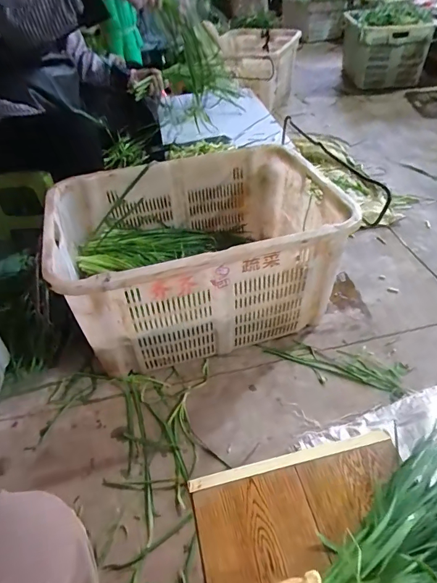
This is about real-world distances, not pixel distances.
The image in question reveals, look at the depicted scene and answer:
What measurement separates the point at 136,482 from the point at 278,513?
39.2 cm

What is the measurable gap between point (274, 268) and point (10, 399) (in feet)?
2.38

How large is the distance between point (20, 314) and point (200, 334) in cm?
58.9

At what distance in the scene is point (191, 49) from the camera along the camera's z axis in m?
1.31

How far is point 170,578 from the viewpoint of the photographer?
67.7cm

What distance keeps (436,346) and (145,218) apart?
2.923 ft

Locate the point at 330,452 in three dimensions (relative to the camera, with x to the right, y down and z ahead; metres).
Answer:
(0.167, 0.240, 0.578)

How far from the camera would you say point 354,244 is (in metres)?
1.40

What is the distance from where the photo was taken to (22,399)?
96.6 cm

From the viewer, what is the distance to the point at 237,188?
4.045ft

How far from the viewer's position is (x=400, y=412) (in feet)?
2.82

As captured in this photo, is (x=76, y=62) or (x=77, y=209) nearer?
(x=77, y=209)

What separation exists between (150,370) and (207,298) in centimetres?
27.1

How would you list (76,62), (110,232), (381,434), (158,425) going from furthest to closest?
(76,62)
(110,232)
(158,425)
(381,434)

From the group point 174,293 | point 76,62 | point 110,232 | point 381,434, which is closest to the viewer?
point 381,434

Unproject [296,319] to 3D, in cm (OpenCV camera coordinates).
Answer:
(20.8, 7.5, 103.0)

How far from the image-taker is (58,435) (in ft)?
2.93

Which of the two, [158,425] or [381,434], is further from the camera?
[158,425]

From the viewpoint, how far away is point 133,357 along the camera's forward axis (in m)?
0.92

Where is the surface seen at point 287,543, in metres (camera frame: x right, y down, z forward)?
(0.088, 0.322, 0.495)

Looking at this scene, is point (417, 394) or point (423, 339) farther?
point (423, 339)

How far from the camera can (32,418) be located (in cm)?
92.8

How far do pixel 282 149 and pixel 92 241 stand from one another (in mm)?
618
